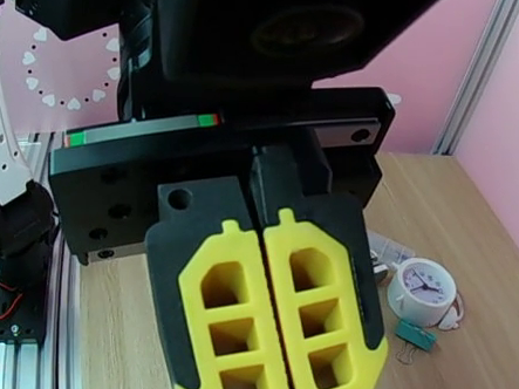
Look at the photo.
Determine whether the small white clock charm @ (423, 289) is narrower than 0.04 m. No.
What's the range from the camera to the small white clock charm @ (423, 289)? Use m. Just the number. 0.650
